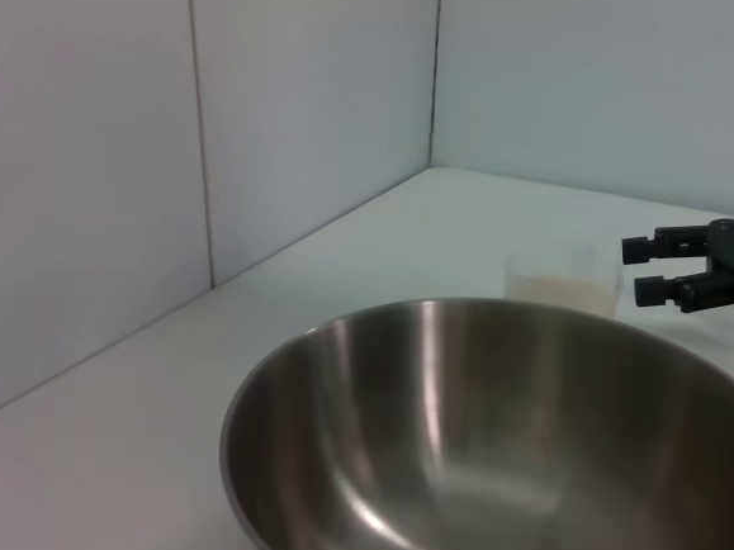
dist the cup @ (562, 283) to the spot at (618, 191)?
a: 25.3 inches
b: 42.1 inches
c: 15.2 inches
c: 15.2 inches

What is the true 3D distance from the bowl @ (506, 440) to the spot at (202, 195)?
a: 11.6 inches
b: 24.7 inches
a: 11.6 inches

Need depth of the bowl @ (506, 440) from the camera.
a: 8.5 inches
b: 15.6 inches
b: 15.6 inches

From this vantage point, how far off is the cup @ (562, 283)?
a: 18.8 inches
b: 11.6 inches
a: 18.8 inches

